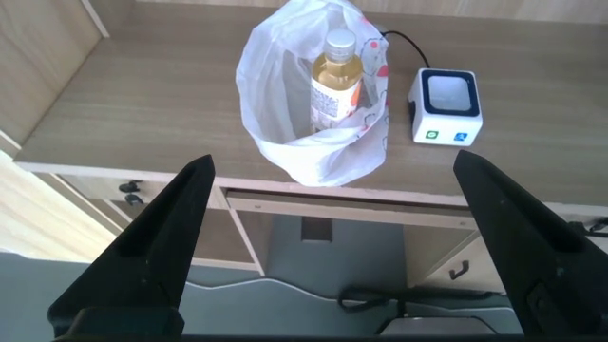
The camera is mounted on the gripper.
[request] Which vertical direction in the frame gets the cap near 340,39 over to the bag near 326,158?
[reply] down
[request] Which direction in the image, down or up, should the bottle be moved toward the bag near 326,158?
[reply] down
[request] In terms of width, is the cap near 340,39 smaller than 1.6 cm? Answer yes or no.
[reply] No.
